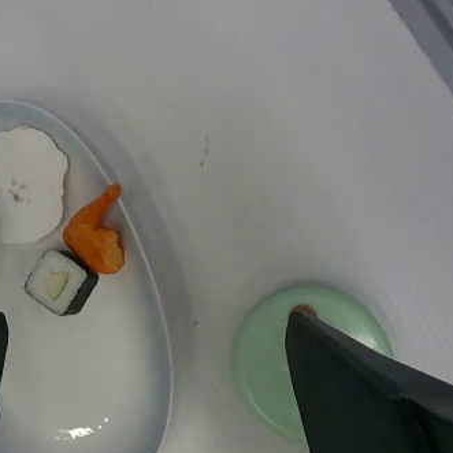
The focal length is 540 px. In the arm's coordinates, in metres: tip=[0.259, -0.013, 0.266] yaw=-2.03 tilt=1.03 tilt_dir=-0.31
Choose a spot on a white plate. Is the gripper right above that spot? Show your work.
White plate: pixel (85, 393)
Spot straight below the gripper: (231, 330)
Offset right in the image ~ -0.110 m
Offset up in the image ~ -0.046 m
Image right, in the arm's axes = (cos(yaw), sin(yaw)) = (cos(-2.03), sin(-2.03)) = (-0.443, -0.896)
Image up, in the arm's axes = (-sin(yaw), cos(yaw)) = (0.896, -0.443)
Move = offset right * image right + offset up * image up = -0.110 * (-0.443, -0.896) + (-0.046) * (0.896, -0.443) = (0.008, 0.119) m
Target = tip + move = (0.259, -0.013) + (0.008, 0.119) = (0.267, 0.106) m
Distance to move = sqrt(0.008**2 + 0.119**2) = 0.119 m
Lined up (within 0.02 m)? 0.119 >= 0.02, so no
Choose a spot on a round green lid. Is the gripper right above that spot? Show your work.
Round green lid: pixel (262, 374)
Spot straight below the gripper: (231, 330)
Offset right in the image ~ 0.021 m
Offset up in the image ~ -0.030 m
Image right, in the arm's axes = (cos(yaw), sin(yaw)) = (cos(-2.03), sin(-2.03)) = (-0.443, -0.896)
Image up, in the arm's axes = (-sin(yaw), cos(yaw)) = (0.896, -0.443)
Move = offset right * image right + offset up * image up = 0.021 * (-0.443, -0.896) + (-0.030) * (0.896, -0.443) = (-0.036, -0.006) m
Target = tip + move = (0.259, -0.013) + (-0.036, -0.006) = (0.223, -0.019) m
Distance to move = sqrt((-0.036)**2 + (-0.006)**2) = 0.036 m
Lined up (within 0.02 m)? 0.036 >= 0.02, so no
